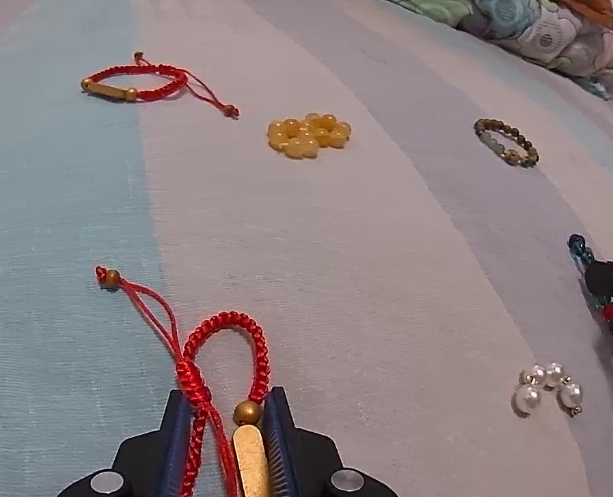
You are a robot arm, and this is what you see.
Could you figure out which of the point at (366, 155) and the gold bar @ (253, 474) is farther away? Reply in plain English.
The point at (366, 155) is further.
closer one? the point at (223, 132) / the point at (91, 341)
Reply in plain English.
The point at (91, 341) is closer to the camera.
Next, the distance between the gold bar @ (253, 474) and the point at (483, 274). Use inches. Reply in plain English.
Approximately 5.8 inches.
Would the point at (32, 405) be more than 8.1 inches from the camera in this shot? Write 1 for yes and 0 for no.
0
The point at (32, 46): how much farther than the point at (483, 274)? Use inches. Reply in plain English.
3.7 inches more distance.
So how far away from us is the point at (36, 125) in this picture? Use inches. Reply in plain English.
The camera is 7.6 inches from the point at (36, 125).
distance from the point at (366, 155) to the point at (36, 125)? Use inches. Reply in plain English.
It comes to 7.4 inches.
